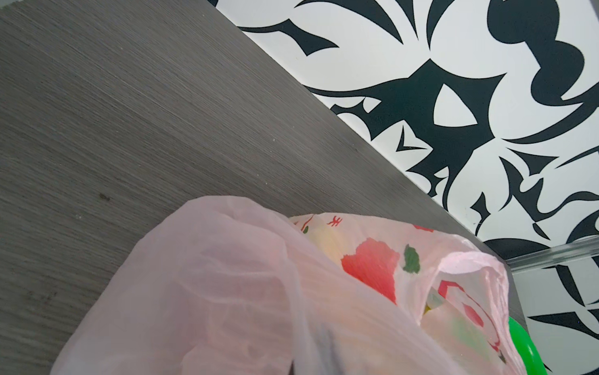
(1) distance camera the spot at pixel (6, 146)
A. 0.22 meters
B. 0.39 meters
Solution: A
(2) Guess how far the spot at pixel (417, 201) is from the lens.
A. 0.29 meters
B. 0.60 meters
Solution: B
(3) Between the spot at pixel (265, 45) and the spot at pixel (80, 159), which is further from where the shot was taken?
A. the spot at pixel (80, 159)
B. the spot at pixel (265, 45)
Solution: B
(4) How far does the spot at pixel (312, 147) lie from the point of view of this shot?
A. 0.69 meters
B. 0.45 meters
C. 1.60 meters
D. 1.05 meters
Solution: B
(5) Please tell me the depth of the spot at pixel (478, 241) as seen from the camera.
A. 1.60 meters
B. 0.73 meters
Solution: B
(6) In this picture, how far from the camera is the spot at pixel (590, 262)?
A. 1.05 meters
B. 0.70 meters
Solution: B
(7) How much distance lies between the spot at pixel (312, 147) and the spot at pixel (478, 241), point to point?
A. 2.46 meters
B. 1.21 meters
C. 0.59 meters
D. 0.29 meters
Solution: C
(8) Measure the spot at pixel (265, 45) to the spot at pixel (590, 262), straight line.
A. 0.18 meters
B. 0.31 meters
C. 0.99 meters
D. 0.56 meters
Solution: C
